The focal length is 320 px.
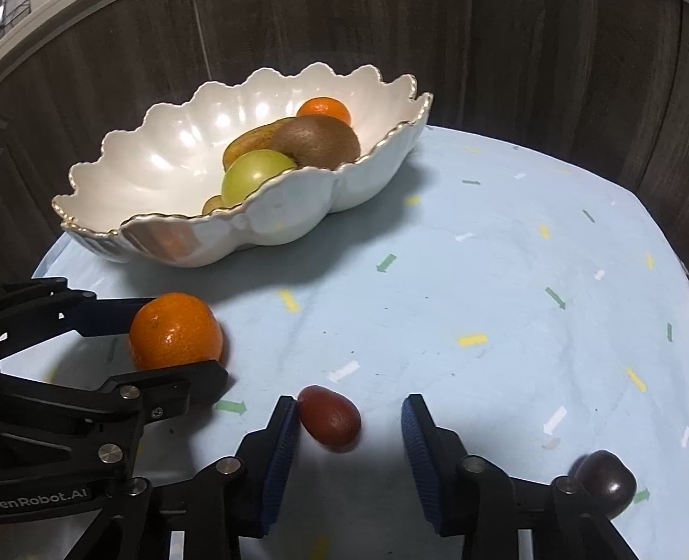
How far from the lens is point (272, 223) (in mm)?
137

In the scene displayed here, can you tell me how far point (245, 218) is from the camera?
5.05 inches

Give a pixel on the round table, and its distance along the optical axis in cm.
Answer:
(502,272), 16.6 cm

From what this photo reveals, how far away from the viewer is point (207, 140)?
0.293 metres

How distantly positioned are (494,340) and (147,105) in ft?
1.793

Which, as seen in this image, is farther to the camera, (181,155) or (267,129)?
(181,155)

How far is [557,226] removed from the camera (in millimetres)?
193

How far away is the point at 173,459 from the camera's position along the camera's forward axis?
10.9 cm

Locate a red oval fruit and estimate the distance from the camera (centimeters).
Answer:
[329,417], 10.8 centimeters

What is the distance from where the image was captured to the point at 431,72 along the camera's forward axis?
19.00 inches

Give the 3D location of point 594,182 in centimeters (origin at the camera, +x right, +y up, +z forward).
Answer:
(24.6, 10.7, 24.1)

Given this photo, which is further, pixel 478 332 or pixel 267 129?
pixel 267 129

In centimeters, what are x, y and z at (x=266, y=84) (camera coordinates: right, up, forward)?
(-8.4, 21.6, 29.9)

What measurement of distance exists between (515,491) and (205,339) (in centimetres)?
12.4

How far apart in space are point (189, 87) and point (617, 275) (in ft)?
1.845

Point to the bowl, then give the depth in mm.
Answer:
(260, 215), 128 mm

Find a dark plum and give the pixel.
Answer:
(606, 482)

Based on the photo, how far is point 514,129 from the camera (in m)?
0.432

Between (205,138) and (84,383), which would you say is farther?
(205,138)

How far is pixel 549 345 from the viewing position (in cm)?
13.2

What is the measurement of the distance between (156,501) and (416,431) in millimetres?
80
